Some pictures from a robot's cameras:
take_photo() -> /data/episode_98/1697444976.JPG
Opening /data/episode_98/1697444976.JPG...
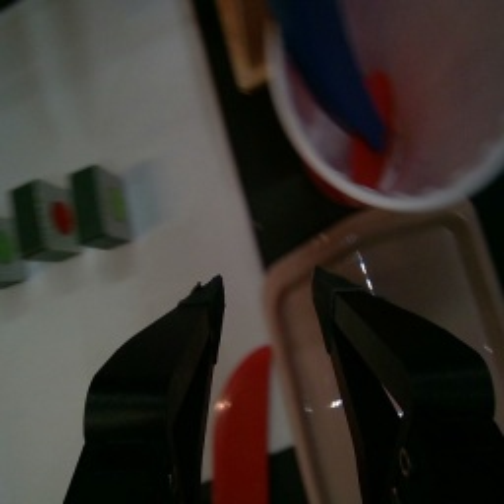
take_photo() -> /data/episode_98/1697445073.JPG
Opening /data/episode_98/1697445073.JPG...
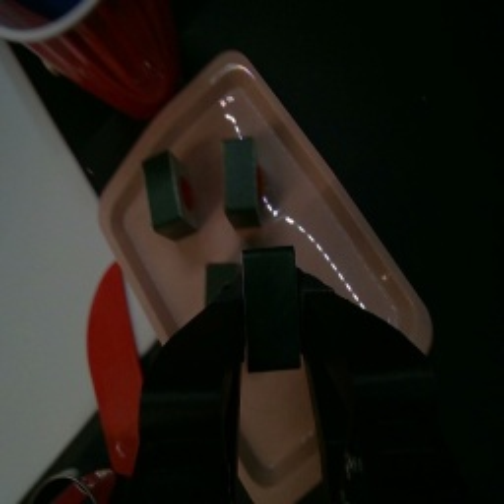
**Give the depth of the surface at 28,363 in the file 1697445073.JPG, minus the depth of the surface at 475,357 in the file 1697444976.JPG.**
6.4 inches

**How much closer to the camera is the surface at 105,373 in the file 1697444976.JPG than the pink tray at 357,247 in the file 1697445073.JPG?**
5.3 inches

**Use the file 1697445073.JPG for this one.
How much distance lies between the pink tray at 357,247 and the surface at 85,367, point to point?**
8.2 inches

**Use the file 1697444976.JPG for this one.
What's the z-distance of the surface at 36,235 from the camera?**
7.9 inches

